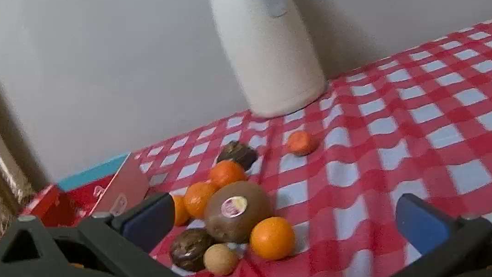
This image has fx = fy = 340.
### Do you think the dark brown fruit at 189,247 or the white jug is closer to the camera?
The dark brown fruit is closest.

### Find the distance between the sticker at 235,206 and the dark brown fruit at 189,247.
Around 2.0 in.

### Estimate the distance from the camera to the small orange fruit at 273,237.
Roughly 8.8 in.

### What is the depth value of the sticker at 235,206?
Around 10.0 in.

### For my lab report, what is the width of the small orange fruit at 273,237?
1.3 in wide.

